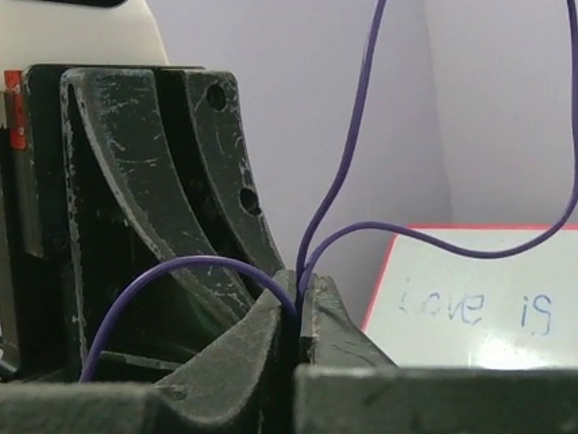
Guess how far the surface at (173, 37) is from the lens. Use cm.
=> Estimated at 73.6 centimetres.
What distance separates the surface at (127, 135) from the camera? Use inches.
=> 6.0 inches, roughly.
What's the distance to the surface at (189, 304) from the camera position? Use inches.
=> The depth is 6.3 inches.
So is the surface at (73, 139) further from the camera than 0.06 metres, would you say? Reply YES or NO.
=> YES
